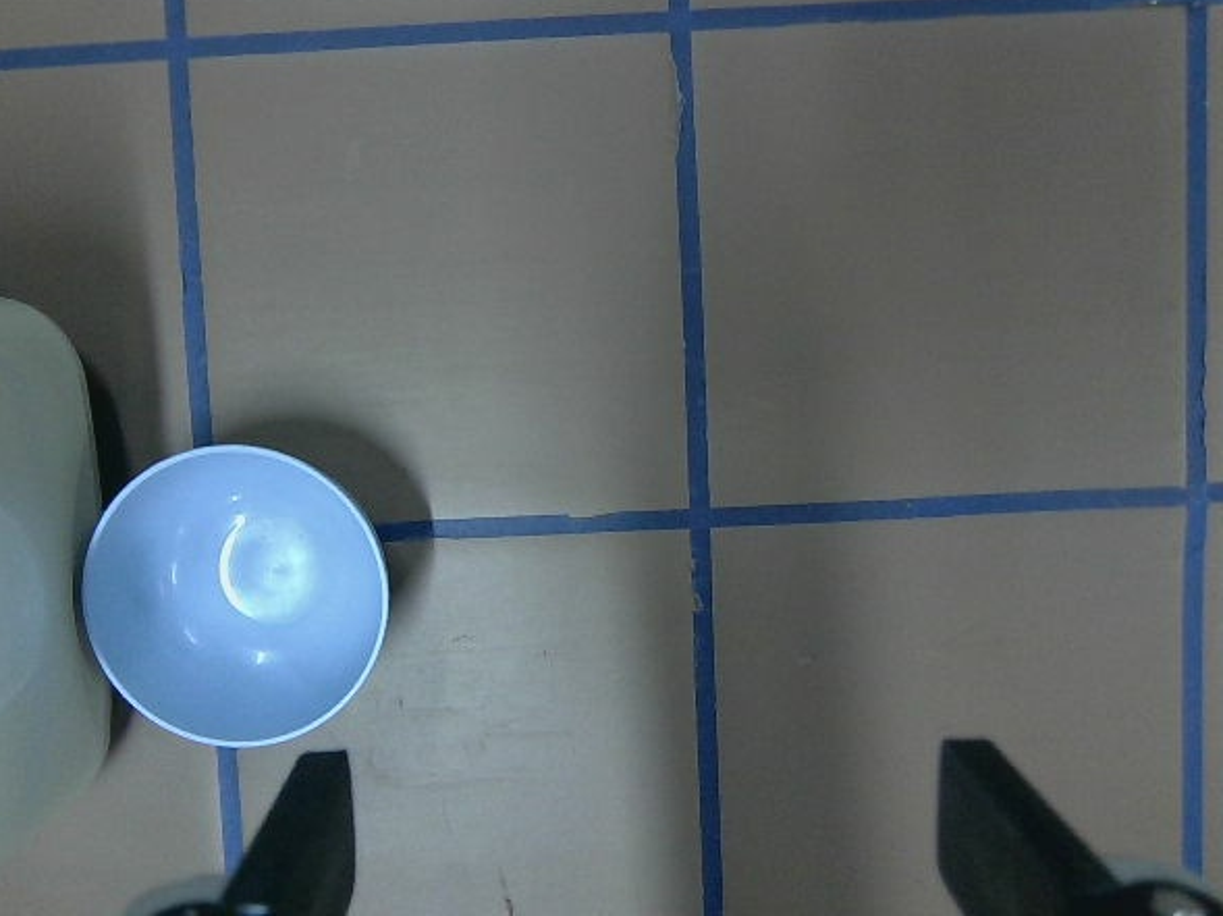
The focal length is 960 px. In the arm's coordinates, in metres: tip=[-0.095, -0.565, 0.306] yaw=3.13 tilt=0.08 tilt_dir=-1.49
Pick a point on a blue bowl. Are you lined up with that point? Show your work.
Blue bowl: at (233, 568)
Going straight down, the gripper lands at: (600, 518)
Offset right in the image ~ -0.180 m
Offset up in the image ~ -0.020 m
Image right, in the arm's axes = (cos(yaw), sin(yaw)) = (cos(3.13), sin(3.13)) = (-1.000, 0.012)
Image up, in the arm's axes = (-sin(yaw), cos(yaw)) = (-0.012, -1.000)
Move = offset right * image right + offset up * image up = -0.180 * (-1.000, 0.012) + (-0.020) * (-0.012, -1.000) = (0.180, 0.018) m
New position = tip + move = (-0.095, -0.565) + (0.180, 0.018) = (0.085, -0.547) m
Length of the move = sqrt(0.180**2 + 0.018**2) = 0.181 m
Lined up (within 0.02 m)? 0.181 >= 0.02, so no
